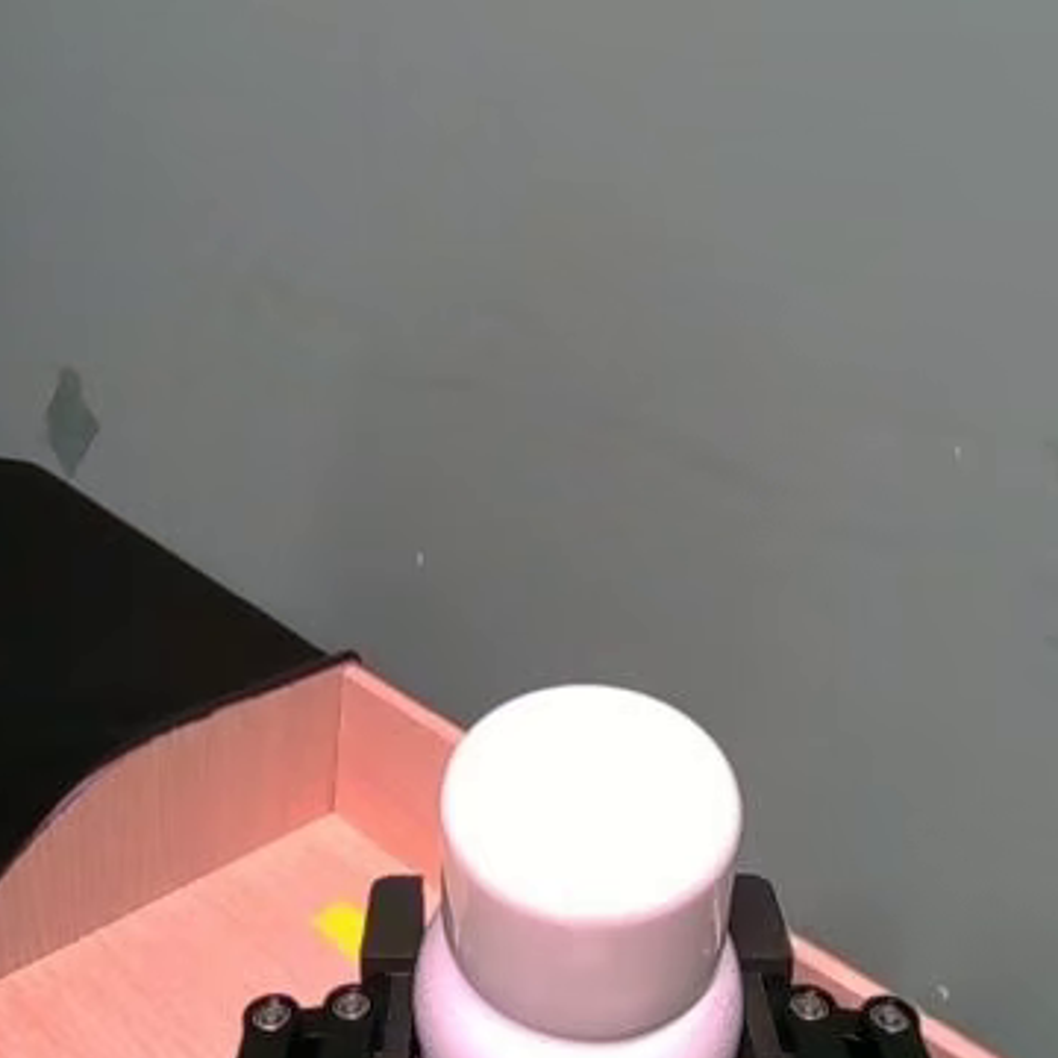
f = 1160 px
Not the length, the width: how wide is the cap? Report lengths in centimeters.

3.1 cm

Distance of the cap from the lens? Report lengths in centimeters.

12.9 cm

